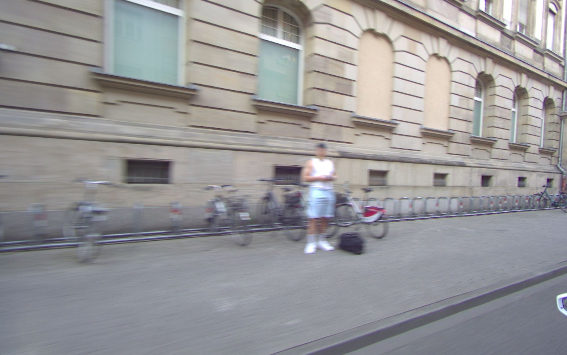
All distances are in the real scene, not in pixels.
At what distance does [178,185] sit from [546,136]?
20.6m

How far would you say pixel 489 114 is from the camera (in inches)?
529

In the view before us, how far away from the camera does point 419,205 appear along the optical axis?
34.5 feet

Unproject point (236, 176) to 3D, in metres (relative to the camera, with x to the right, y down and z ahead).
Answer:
(-1.12, -0.02, 7.01)

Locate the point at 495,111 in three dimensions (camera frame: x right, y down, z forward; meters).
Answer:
(9.82, -2.94, 13.54)

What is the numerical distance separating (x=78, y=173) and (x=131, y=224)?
4.25 ft

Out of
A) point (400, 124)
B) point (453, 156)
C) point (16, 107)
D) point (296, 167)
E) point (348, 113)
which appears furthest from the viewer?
point (453, 156)

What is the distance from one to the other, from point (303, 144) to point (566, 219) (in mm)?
10321

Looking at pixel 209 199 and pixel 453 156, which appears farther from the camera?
pixel 453 156

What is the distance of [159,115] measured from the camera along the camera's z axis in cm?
640

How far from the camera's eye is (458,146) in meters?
12.1

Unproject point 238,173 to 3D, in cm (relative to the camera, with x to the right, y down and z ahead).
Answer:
(-107, -8, 702)

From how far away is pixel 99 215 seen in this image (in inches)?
169

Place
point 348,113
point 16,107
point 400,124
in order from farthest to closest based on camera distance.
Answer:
point 400,124
point 348,113
point 16,107

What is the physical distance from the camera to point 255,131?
24.9 feet

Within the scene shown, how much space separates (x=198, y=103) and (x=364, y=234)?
474 cm

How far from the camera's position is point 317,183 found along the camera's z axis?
5.21 metres

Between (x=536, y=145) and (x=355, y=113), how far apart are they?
14729mm

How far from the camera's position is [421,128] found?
10693 mm

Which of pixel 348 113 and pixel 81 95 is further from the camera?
pixel 348 113

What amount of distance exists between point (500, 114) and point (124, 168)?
1575 cm

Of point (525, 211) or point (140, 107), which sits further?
point (525, 211)

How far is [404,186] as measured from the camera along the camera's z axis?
1008 centimetres
